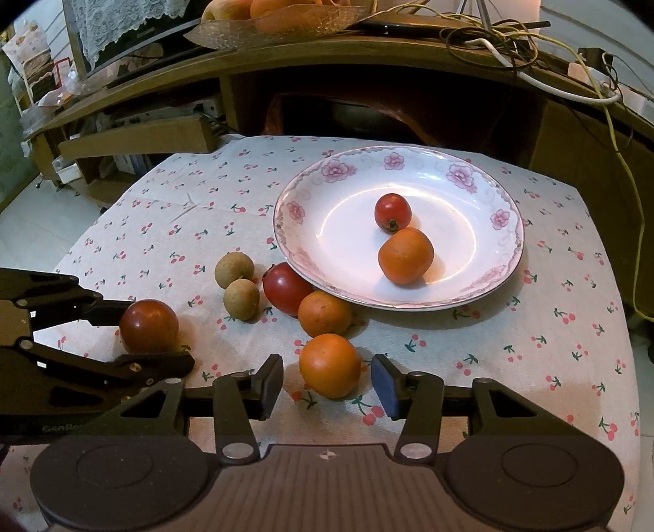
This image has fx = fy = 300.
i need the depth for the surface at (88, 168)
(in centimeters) 66.3 cm
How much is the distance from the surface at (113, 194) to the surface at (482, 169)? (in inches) 32.6 in
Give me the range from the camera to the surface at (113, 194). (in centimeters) 62.5 cm
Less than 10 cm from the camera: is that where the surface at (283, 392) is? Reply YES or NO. NO
